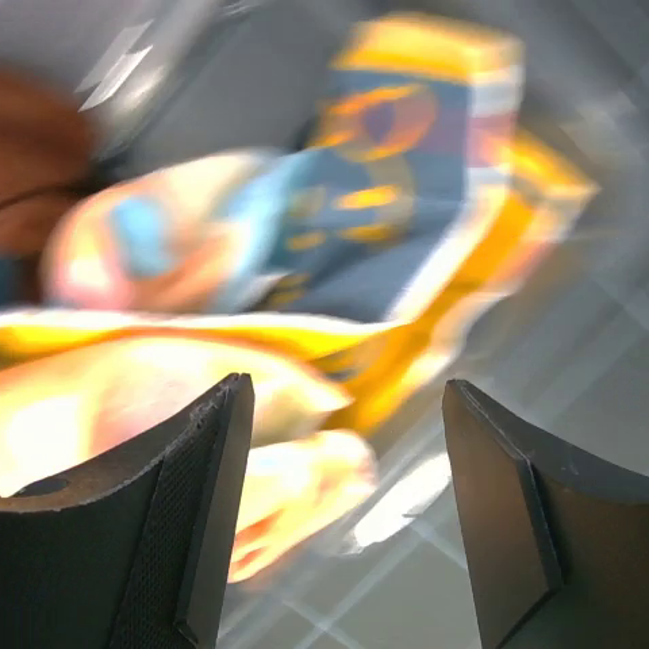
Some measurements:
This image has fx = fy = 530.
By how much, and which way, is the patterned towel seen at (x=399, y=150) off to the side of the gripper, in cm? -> 2.7 centimeters right to line up with the patterned towel seen at (x=399, y=150).
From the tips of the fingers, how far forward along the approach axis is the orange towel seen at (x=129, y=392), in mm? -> The orange towel seen at (x=129, y=392): 43 millimeters.
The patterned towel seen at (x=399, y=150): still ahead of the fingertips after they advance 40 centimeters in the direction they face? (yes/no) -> No
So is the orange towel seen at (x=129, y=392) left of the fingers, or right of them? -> Left, that's it.
